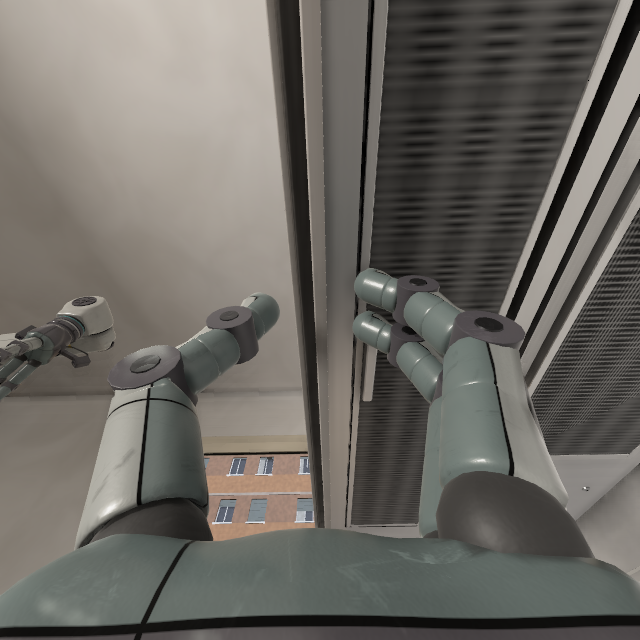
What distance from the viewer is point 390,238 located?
0.481 ft

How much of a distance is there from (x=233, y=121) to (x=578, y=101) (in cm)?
124.4

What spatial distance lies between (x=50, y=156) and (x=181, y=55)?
71.8 cm

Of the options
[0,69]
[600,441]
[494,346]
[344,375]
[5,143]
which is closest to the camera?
[494,346]

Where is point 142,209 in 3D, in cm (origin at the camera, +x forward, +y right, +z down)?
(120.3, -83.5, -52.0)

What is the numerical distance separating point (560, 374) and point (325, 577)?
24.5 centimetres

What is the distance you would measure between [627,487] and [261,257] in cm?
132.4

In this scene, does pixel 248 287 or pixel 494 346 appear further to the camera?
pixel 248 287

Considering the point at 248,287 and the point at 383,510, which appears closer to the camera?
the point at 383,510

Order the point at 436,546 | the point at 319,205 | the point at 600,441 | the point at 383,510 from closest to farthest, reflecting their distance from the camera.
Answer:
1. the point at 436,546
2. the point at 319,205
3. the point at 600,441
4. the point at 383,510

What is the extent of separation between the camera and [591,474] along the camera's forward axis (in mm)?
274

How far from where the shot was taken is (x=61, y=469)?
55.06 inches

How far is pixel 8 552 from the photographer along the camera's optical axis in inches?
43.25

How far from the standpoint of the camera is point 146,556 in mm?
33

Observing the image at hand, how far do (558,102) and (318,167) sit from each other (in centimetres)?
11.6

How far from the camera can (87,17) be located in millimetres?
882

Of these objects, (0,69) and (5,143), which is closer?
(0,69)

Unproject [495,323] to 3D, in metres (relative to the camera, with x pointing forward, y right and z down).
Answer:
(0.073, 0.050, 0.001)

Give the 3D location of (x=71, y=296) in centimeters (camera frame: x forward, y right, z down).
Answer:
(144.1, -139.9, -13.2)

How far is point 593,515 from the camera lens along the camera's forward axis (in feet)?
1.019

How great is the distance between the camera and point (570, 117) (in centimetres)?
11.8

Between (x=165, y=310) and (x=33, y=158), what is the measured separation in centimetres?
81.7

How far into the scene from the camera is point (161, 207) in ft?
3.933
